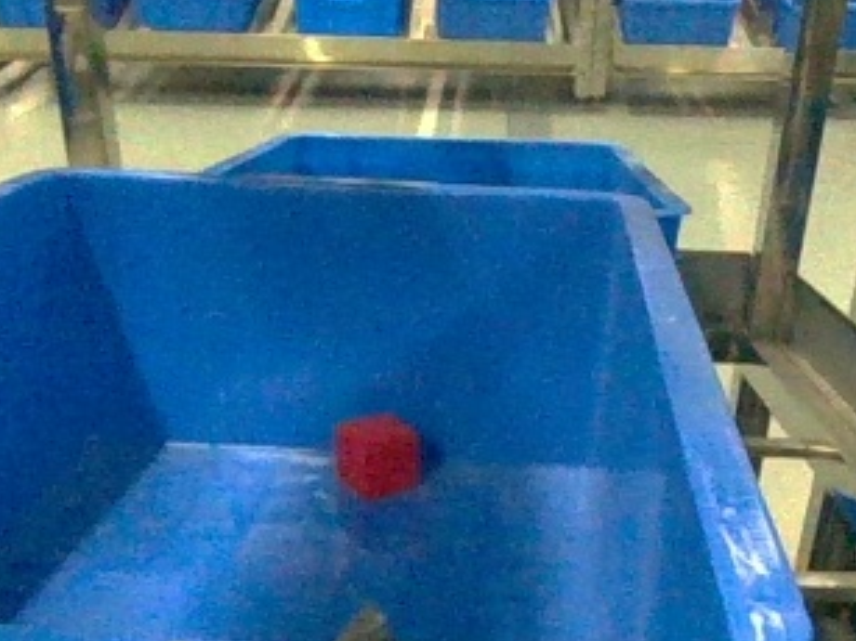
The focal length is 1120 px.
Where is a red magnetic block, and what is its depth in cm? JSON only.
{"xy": [377, 464], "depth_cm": 63.6}
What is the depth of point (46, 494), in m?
0.625
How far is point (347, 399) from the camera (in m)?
0.683
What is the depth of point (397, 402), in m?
0.681
